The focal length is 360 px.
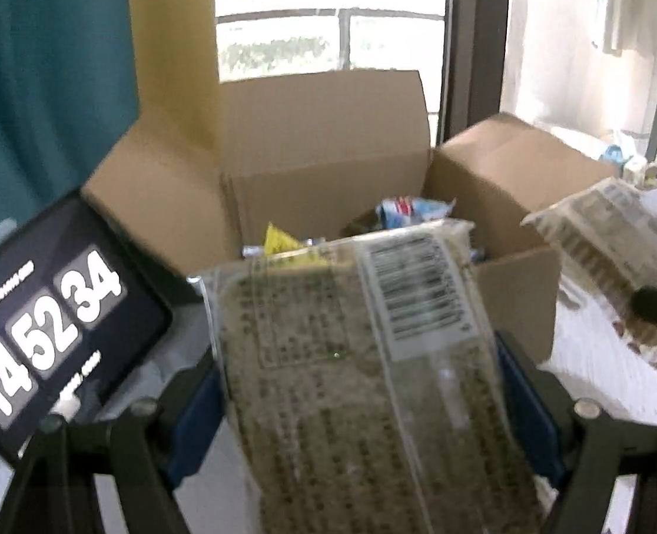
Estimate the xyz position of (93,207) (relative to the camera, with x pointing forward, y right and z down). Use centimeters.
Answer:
(30.2, -23.7, -5.4)

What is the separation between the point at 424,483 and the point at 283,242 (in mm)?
252

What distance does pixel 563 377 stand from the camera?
0.288 metres

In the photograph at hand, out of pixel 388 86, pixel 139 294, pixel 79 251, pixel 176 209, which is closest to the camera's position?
pixel 176 209

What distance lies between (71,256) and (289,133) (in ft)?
0.891

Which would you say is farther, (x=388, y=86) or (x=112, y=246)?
(x=388, y=86)

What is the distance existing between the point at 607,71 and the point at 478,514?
185.2 centimetres

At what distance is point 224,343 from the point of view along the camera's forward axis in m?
0.097

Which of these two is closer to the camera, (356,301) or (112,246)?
(356,301)

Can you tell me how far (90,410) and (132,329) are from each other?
0.306 feet

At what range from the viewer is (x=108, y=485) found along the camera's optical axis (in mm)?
220

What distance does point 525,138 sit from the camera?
361 mm

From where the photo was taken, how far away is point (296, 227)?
1.463 feet

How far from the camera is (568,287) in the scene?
0.369 m

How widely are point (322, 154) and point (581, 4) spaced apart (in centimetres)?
171.8

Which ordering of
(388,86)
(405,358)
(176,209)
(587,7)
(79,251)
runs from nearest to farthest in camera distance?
(405,358)
(176,209)
(79,251)
(388,86)
(587,7)

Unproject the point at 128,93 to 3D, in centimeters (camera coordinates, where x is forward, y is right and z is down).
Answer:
(25.1, -17.8, -14.4)

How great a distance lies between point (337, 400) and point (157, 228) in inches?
6.18

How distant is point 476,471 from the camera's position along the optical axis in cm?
7.8

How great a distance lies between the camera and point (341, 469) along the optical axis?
0.266 ft

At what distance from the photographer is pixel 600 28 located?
100.8 centimetres

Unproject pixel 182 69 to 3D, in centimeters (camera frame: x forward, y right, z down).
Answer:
(27.9, -14.0, -17.9)

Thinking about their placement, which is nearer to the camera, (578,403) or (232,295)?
(578,403)
